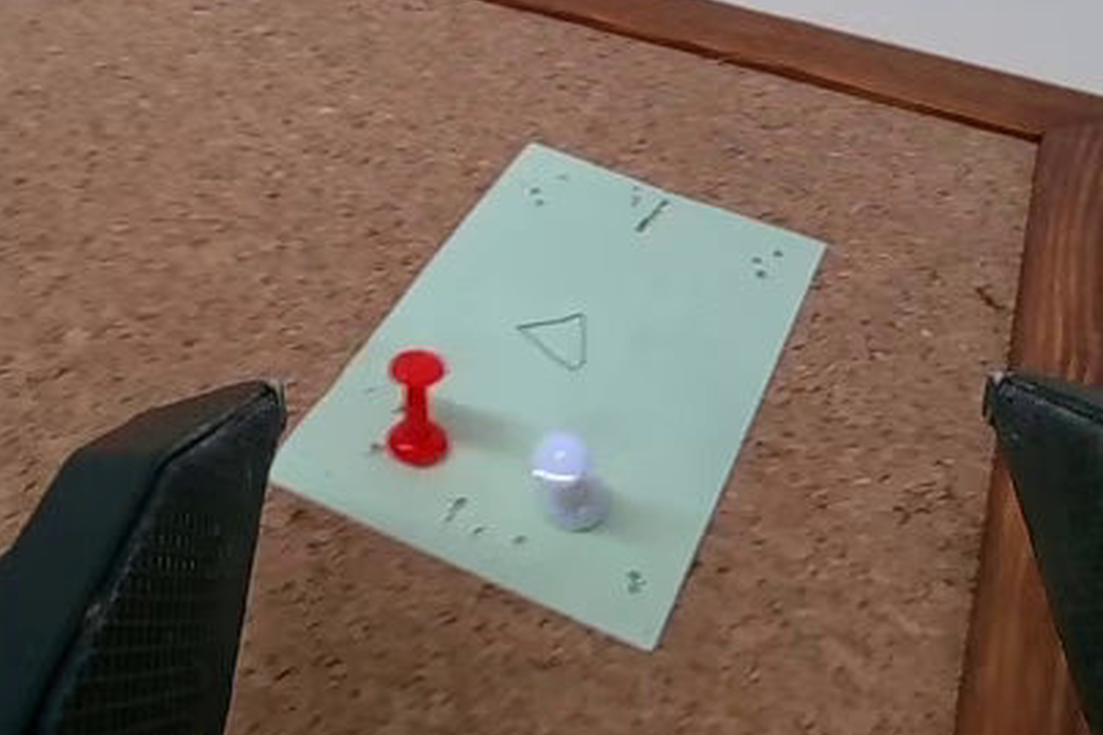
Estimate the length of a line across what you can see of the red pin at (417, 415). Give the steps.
True span ≈ 1.4 cm
Edges: (417, 351), (417, 465)
Span in pixels = 465 − 351 = 114 px
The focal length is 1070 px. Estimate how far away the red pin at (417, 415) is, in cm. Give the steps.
Depth = focal length × true span ÷ span in pixels = 1070 × 1.4 ÷ 114 = 13.1 cm
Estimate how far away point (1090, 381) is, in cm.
14.3
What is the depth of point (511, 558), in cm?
12.2
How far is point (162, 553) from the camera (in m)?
0.074
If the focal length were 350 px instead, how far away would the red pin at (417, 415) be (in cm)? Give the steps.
Depth = focal length × true span ÷ span in pixels = 350 × 1.4 ÷ 114 = 4.3 cm
